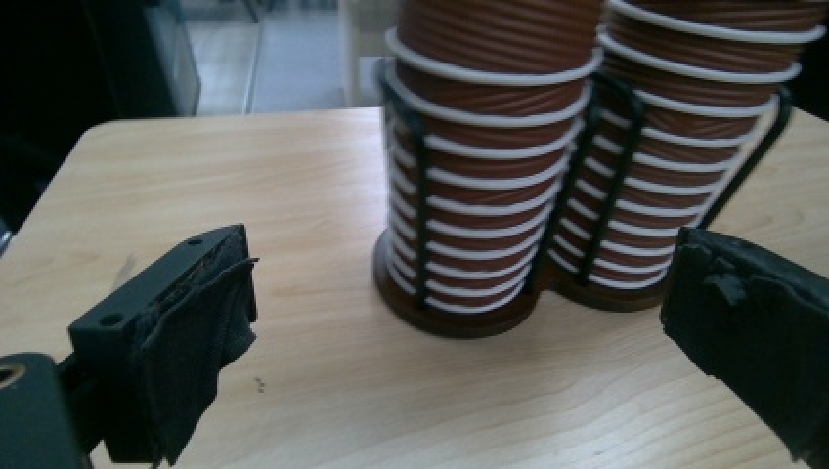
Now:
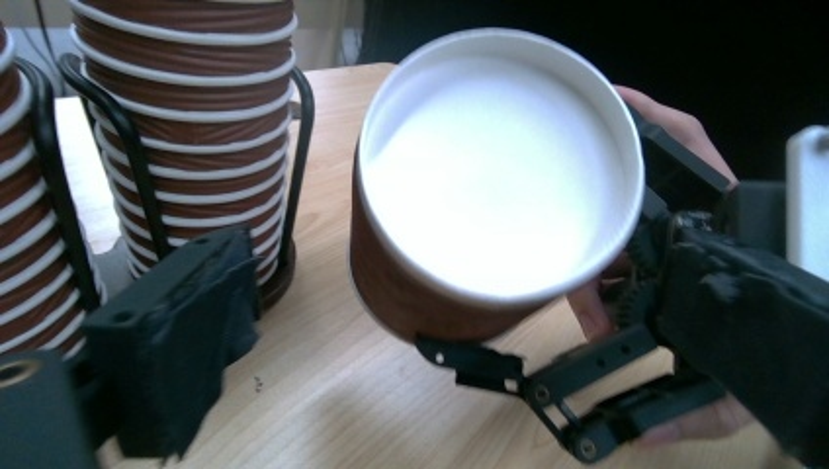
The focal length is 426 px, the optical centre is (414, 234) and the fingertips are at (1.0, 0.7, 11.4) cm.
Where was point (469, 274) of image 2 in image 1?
out of view
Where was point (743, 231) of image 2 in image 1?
out of view
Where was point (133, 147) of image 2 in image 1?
[633, 136]
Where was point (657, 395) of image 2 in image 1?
out of view
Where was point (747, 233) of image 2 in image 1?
out of view
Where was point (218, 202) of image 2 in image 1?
[671, 193]
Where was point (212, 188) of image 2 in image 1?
[674, 179]
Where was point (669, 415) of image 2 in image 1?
out of view
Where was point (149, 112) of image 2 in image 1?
[663, 104]
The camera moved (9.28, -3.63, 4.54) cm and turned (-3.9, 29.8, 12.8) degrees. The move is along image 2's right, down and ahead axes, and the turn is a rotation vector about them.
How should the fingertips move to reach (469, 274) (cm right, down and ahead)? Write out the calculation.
In image 1: out of view, so can't triangulate
Depth by eye ~ 9.7 cm
Right of the camera = (x - centre x) * depth / focal length = (469 - 414) * 9.7 / 426 = 1.3 cm
Down from the camera = (y - centre y) * depth / focal length = (274 - 234) * 9.7 / 426 = 0.9 cm
Offset = (right, down, depth) - fingertips = (1.3, 0.9, 9.7) - (1.0, 0.7, 11.4) = (0.3, 0.2, -1.7) cm
Between the fingers? yes
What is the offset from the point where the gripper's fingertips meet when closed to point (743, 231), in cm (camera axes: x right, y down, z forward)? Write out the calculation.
In image 1: out of view, so can't triangulate
Depth by eye ~ 12.6 cm
Right of the camera ~ 9.9 cm
Down from the camera ~ -0.1 cm
Offset = (right, down, depth) - fingertips = (9.9, -0.1, 12.6) - (1.0, 0.7, 11.4) = (8.9, -0.8, 1.2) cm
Between the fingers? no
